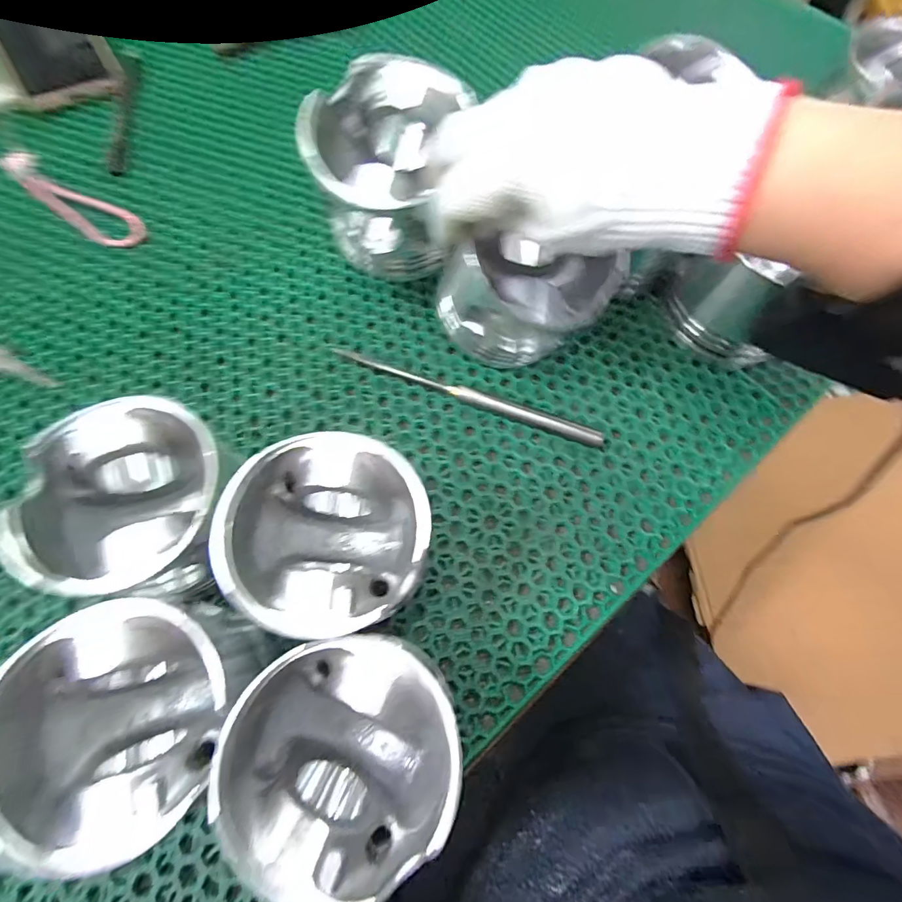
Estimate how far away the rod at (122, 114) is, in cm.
38.2
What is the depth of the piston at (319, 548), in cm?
23.1
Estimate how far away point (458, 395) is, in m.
0.29
